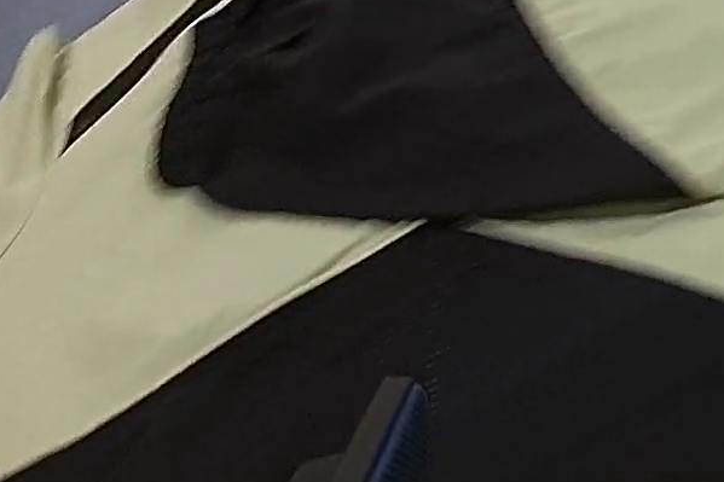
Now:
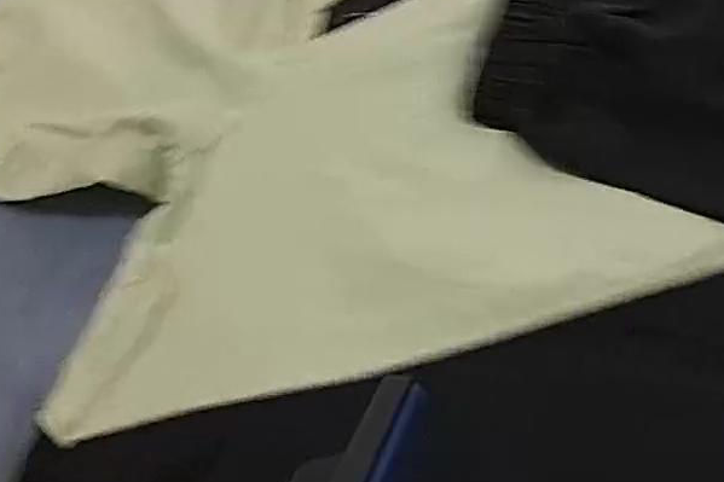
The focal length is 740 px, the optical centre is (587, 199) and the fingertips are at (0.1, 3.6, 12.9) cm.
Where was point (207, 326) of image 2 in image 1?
out of view
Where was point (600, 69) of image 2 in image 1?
[254, 109]
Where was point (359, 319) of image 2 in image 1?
[87, 386]
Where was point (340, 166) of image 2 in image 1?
[71, 261]
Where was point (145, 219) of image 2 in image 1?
out of view
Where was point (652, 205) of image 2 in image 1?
[303, 221]
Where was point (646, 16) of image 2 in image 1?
[299, 41]
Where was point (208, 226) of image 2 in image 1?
out of view
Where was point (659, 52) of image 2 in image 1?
[295, 77]
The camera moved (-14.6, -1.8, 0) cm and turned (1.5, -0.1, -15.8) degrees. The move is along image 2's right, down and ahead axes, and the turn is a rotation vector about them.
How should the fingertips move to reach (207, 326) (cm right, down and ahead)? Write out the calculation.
Match in image 1: out of view, so can't triangulate
Estimated depth ≈ 24.5 cm
Right of the camera ≈ -14.1 cm
Down from the camera ≈ 4.7 cm
From the fingertips = (right, down, depth) − fingertips = (-14.1, 4.7, 24.5) − (0.1, 3.6, 12.9) = (-14.2, 1.1, 11.6) cm
If I closed now, would that point be between the fingertips? no
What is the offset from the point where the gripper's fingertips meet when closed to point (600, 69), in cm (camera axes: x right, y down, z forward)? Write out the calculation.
Match in image 1: (254, 109)
Lens distortion: too large to triangulate
Estimated depth ≈ 32.3 cm
Right of the camera = (x − centre x) × depth ÷ focal length = (600 − 587) × 32.3 ÷ 740 = 0.6 cm
Down from the camera = (y − centre y) × depth ÷ focal length = (69 − 199) × 32.3 ÷ 740 = -5.7 cm
From the fingertips = (right, down, depth) − fingertips = (0.6, -5.7, 32.3) − (0.1, 3.6, 12.9) = (0.5, -9.3, 19.4) cm
If I closed now, would that point be between the fingertips? no
